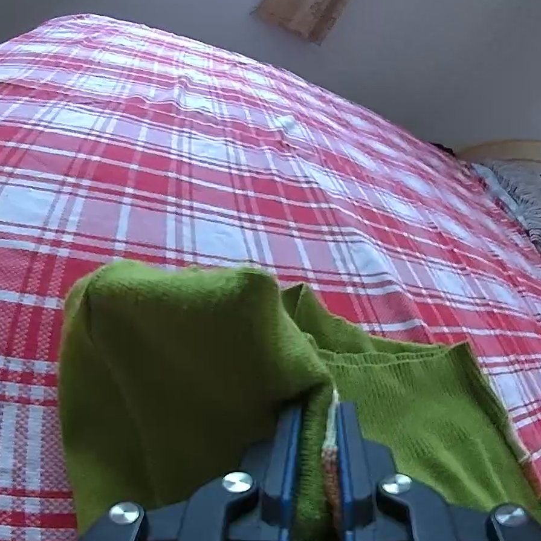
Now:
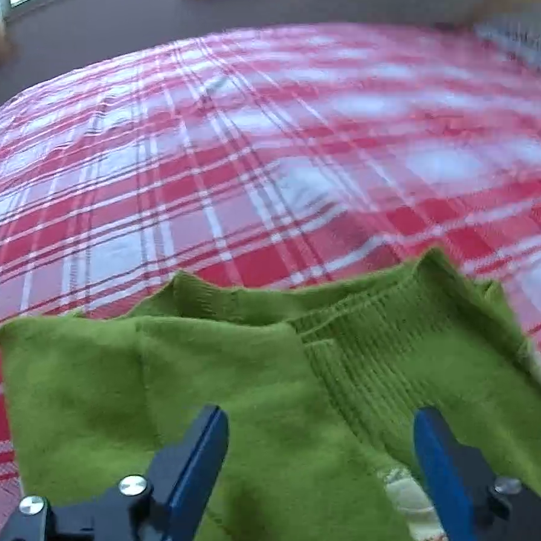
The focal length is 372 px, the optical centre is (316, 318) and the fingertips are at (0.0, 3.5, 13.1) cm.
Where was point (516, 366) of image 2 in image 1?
[497, 429]
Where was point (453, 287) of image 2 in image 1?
[472, 369]
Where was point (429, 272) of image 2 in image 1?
[457, 355]
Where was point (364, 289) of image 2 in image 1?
[413, 352]
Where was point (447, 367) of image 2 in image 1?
[457, 417]
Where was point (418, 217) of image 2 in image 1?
[435, 315]
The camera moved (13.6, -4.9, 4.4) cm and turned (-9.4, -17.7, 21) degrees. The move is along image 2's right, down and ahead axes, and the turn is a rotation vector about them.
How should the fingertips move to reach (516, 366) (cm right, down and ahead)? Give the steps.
Match in image 1: (497, 429)
Lens distortion: too large to triangulate
Depth by eye ≈ 17.7 cm
Right of the camera ≈ 10.7 cm
Down from the camera ≈ 2.5 cm
From the fingertips = (right, down, depth) − fingertips = (10.7, 2.5, 17.7) − (0.0, 3.5, 13.1) = (10.7, -1.0, 4.6) cm
Between the fingers? no
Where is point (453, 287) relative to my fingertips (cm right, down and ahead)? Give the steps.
Match in image 1: (472, 369)
Lens distortion: noticeable, but triangulation still works here
Without the rotation = (472, 369) rotated by (9.4, 17.7, -21) degrees = (630, 217)
Parallax in x = 630 − 453 = 177 px
Pixels from centre = 630 − 316 = 314 px
Depth = (focal length × move right − pixels from centre × move ahead) ÷ parallax = (372 × 13.6 − 314 × 4.4) ÷ 177 = (5059.2 − 1381.6) ÷ 177 = 3677.6 ÷ 177 = 20.8 cm
Right of the camera ≈ 8.1 cm
Down from the camera ≈ -1.9 cm
From the fingertips = (right, down, depth) − fingertips = (8.1, -1.9, 20.8) − (0.0, 3.5, 13.1) = (8.1, -5.4, 7.7) cm
Between the fingers? no
